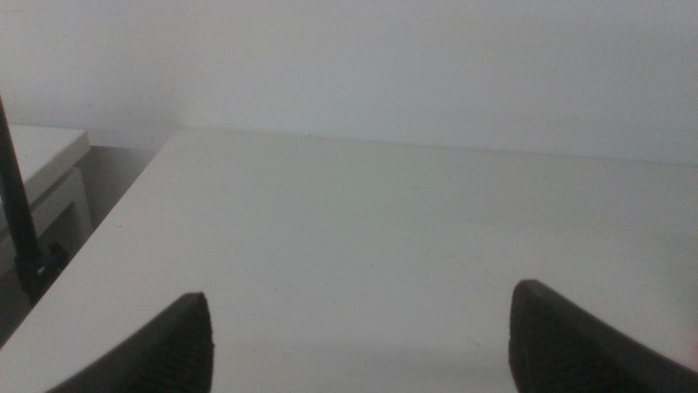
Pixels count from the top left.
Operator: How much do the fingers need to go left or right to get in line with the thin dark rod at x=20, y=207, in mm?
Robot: 269 millimeters to the left, more or less.
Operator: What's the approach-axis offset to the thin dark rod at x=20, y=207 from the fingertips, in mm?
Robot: Estimated 271 millimeters.
